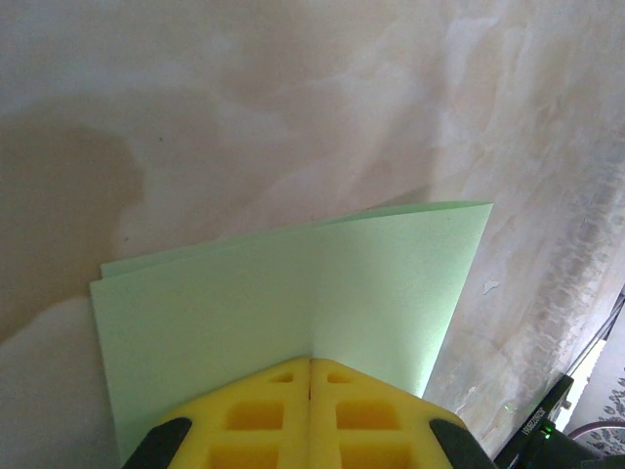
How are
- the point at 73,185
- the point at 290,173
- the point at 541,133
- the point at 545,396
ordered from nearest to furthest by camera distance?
the point at 73,185, the point at 290,173, the point at 541,133, the point at 545,396

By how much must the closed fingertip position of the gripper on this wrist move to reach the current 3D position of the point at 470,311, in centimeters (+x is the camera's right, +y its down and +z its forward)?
(6.5, -0.5, 6.0)

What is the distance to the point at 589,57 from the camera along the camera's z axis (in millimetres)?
140

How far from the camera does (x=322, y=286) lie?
8.4cm

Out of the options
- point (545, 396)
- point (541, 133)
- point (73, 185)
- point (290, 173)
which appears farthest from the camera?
point (545, 396)

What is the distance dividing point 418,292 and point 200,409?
70 millimetres

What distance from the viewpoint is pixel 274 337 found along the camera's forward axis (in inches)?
3.15

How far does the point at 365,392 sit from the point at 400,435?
1.4 centimetres

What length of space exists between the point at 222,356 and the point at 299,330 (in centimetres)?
1.9

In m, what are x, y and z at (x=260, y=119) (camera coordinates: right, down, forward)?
(-0.007, -0.019, 0.061)

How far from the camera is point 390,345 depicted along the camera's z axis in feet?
0.37

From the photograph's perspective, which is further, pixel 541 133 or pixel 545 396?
pixel 545 396

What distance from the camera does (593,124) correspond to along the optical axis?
0.561 ft

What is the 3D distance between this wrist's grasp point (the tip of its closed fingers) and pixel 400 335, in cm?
3.6

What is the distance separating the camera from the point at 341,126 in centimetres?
7.2

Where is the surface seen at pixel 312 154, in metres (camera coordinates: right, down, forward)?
(0.001, -0.015, 0.070)

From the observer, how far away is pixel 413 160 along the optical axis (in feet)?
0.30

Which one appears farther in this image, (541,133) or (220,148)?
(541,133)

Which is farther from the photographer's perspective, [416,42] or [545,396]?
[545,396]

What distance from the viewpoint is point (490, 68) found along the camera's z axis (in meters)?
0.10

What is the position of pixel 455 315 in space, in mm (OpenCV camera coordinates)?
(57, 29, 145)

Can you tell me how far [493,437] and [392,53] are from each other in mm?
306

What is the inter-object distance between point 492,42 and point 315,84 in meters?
0.06

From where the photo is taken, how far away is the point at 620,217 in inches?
11.77

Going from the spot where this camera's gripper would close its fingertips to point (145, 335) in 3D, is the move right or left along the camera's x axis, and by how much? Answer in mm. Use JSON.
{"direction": "left", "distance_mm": 26}

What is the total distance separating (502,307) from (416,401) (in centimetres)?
13.1

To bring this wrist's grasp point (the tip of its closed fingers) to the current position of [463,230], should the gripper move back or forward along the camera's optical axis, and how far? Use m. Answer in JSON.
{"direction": "forward", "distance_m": 0.023}
